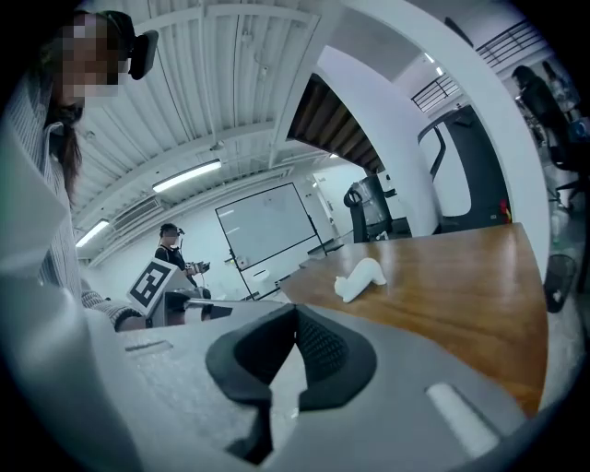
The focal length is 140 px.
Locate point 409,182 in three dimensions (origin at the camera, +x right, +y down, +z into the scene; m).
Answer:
(1.045, -0.472, 1.033)

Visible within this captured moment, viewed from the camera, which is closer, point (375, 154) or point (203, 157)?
point (203, 157)

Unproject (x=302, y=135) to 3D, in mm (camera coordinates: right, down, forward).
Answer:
(125, -1964, 2417)

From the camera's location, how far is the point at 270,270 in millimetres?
3215

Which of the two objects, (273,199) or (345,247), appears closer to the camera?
(345,247)

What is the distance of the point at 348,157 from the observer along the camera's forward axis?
9.104 ft

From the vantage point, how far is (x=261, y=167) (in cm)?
328.6

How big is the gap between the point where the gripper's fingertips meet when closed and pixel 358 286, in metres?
0.336

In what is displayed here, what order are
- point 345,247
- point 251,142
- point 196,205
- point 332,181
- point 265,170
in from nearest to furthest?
point 345,247 < point 251,142 < point 196,205 < point 265,170 < point 332,181

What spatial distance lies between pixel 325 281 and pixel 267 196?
1.613 metres

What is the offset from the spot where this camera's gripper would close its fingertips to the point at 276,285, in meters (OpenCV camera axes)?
(-0.431, 1.048, 2.759)

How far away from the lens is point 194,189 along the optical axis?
271.7 centimetres

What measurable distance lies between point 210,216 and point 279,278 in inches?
87.86

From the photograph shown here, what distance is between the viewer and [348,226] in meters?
3.927

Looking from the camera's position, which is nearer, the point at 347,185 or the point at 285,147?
the point at 285,147

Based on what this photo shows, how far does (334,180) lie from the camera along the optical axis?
396.8 cm

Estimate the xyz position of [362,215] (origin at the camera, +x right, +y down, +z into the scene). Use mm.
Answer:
(509, -145, 1004)

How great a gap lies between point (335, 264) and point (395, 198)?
5.451 ft

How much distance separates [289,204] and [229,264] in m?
2.064

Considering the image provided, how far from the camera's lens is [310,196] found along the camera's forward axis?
3.784m

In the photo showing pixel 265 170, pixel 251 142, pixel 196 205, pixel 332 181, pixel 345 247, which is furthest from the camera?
pixel 332 181

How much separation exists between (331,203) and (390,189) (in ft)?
7.039

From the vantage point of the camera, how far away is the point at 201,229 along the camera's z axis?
2874mm

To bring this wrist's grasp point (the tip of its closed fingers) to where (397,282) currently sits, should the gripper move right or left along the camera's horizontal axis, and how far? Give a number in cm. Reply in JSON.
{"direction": "right", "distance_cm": 30.0}

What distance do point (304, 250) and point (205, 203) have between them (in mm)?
2691

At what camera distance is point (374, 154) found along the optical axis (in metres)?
2.494

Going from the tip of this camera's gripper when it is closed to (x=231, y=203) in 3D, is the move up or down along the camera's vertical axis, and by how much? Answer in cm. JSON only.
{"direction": "up", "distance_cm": 46.7}
